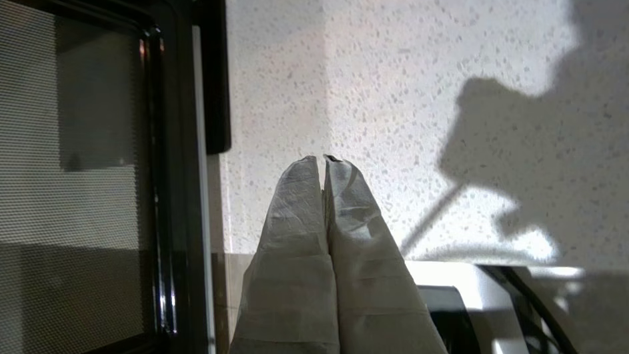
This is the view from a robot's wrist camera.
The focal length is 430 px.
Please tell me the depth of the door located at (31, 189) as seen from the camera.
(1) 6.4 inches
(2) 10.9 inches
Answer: 2
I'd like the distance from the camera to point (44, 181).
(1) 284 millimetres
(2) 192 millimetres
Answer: 1
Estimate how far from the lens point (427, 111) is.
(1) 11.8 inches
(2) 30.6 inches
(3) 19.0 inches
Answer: 1
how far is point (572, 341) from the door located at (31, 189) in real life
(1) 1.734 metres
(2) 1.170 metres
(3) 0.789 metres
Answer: 2
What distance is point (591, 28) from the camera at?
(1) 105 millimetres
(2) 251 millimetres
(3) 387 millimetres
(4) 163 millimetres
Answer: 2
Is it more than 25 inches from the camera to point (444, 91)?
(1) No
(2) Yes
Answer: 1
